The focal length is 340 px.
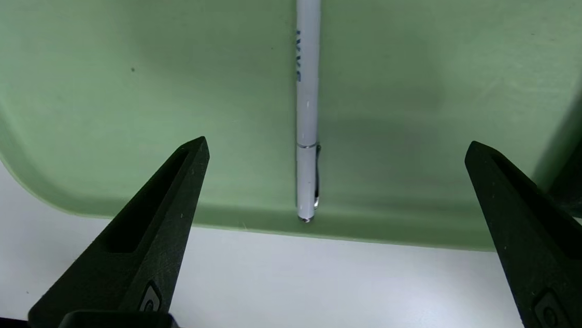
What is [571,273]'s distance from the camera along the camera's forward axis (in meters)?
0.070

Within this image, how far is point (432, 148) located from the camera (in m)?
0.159

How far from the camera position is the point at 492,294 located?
0.202 meters

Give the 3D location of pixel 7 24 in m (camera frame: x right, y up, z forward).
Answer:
(-0.134, 0.066, 0.167)

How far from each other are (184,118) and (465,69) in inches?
5.23

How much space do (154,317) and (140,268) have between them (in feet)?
0.053

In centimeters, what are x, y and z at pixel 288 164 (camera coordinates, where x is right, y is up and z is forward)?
(-0.1, 0.0, 17.7)

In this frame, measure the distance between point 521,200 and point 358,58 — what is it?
0.086m

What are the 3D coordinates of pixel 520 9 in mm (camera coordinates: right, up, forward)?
(88, 59, 125)

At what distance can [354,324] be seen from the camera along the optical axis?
0.240 m

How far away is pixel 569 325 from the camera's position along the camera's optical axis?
0.227 ft

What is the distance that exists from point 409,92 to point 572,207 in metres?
0.092

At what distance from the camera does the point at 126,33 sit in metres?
0.158

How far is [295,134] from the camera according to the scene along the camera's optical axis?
0.551 feet

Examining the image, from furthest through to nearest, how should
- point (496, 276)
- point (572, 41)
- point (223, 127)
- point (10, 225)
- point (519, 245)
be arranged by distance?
point (10, 225) > point (496, 276) > point (223, 127) > point (572, 41) > point (519, 245)

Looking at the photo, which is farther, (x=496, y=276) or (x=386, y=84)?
(x=496, y=276)

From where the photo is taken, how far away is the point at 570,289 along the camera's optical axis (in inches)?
2.70

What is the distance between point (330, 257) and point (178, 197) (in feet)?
0.441

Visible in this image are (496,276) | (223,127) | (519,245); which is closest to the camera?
(519,245)

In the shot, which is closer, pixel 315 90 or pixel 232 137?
pixel 315 90

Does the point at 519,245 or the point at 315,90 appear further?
the point at 315,90

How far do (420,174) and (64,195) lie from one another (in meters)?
0.210

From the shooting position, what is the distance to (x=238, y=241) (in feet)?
0.713
